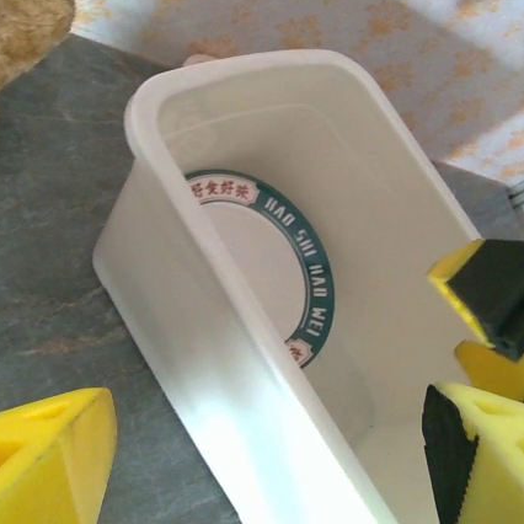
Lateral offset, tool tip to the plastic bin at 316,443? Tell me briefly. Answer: Around 2.2 cm to the right.
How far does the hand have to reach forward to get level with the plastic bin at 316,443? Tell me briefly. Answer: Roughly 8.9 cm ahead of the tips.
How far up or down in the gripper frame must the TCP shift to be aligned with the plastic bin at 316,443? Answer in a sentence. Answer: Moving 11.4 cm down aligns it.
